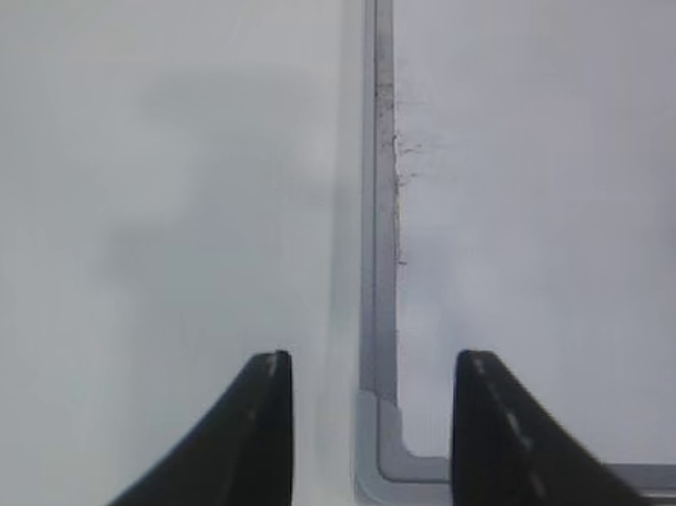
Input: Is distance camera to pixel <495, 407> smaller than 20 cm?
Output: yes
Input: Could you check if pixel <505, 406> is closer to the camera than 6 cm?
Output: no
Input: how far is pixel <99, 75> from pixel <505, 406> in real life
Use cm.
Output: 42.3 cm
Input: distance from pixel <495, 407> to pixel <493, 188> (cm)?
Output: 32.0 cm
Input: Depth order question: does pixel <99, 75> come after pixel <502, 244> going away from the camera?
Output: yes
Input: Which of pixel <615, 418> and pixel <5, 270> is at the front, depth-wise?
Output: pixel <615, 418>
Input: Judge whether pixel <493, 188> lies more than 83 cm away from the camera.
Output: no
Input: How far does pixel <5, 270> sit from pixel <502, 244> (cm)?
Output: 25.9 cm
